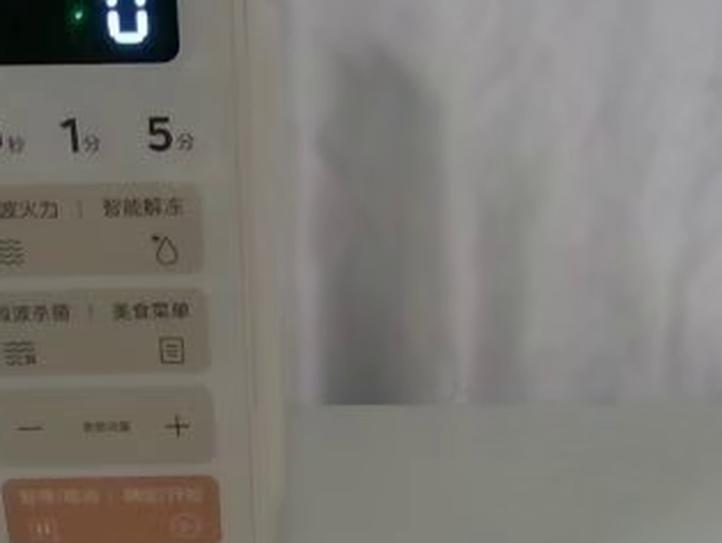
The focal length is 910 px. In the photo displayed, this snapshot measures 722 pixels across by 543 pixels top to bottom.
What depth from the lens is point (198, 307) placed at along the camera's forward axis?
0.744 ft

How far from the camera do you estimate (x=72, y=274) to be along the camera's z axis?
0.727ft

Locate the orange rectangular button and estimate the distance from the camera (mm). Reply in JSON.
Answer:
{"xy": [109, 516], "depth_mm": 241}

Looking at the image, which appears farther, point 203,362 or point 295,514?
point 295,514

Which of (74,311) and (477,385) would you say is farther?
(477,385)

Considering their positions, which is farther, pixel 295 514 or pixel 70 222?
pixel 295 514

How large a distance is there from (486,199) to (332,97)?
0.375 feet

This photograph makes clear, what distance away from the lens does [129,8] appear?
0.674 feet

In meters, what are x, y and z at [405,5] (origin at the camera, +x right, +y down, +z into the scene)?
(0.025, -0.153, 0.542)

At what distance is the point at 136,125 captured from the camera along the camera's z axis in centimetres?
21.3

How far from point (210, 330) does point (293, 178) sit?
0.347 m

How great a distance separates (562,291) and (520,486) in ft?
0.637

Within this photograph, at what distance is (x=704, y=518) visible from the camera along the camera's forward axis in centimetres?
40.8

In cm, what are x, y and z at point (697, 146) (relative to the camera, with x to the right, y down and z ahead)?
(20.4, -7.5, 56.7)

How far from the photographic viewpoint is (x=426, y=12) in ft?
1.783

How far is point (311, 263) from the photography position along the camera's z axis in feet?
1.912

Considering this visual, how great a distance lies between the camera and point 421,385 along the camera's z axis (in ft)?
1.992

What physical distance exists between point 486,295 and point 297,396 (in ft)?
0.463
